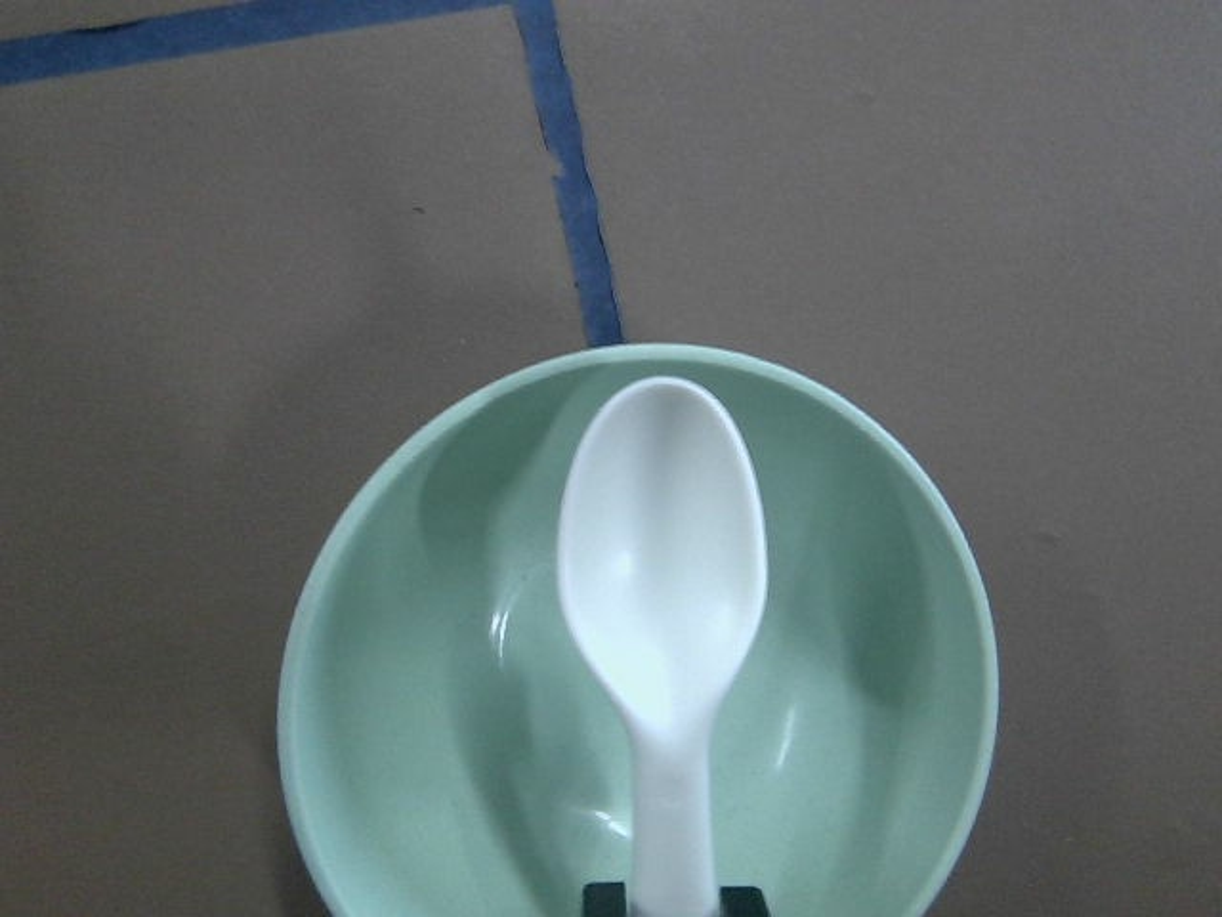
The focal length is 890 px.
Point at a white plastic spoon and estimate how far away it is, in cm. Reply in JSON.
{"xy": [659, 553], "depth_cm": 15.5}
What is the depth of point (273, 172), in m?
0.204
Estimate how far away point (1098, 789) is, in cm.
24.0
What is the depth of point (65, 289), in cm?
19.7
